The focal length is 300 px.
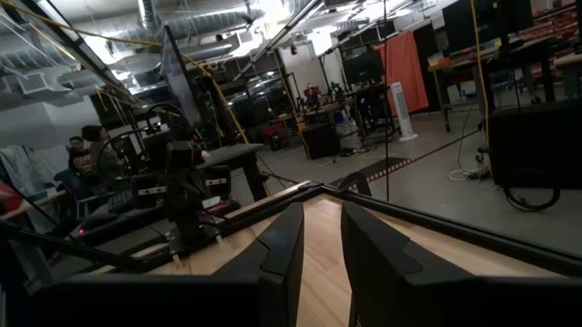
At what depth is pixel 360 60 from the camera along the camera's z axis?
171.35 inches

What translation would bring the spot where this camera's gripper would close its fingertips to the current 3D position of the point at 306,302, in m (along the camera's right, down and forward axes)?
(0.010, 0.173, 0.305)

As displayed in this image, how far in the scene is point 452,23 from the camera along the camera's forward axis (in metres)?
2.608

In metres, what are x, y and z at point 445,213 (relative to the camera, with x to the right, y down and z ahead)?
(1.080, 0.335, 2.084)

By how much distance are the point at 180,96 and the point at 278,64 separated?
4817 millimetres

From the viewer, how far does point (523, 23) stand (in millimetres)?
2267

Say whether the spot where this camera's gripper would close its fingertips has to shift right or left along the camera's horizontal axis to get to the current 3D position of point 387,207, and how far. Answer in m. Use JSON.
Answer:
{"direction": "right", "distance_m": 0.181}

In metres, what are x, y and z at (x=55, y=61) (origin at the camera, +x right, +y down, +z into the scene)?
(-3.058, -1.347, 3.773)

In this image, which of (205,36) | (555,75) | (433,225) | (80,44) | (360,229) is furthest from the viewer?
(205,36)

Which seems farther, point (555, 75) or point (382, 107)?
point (382, 107)

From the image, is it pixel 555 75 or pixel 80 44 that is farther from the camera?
pixel 80 44

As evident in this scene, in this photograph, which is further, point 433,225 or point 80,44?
point 80,44

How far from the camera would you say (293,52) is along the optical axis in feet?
18.680

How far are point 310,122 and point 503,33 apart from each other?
12.108ft

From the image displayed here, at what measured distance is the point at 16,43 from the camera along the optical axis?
11.162 feet

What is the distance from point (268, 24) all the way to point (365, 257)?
5.936 m

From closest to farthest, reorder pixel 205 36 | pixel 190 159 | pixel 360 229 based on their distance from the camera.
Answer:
pixel 360 229 < pixel 190 159 < pixel 205 36

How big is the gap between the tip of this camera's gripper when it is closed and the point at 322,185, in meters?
0.745

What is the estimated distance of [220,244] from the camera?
705mm

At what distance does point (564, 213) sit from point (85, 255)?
2.227 metres

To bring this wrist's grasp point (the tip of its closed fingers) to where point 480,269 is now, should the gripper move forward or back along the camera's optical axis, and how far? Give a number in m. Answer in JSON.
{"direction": "forward", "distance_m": 0.260}

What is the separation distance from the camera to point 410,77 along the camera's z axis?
488.6cm

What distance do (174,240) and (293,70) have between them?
216.20 inches

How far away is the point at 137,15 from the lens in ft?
13.298

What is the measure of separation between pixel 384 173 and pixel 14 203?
3433mm

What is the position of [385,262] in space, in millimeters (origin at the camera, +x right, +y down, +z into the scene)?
(22, 22, 69)

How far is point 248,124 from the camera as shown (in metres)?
5.971
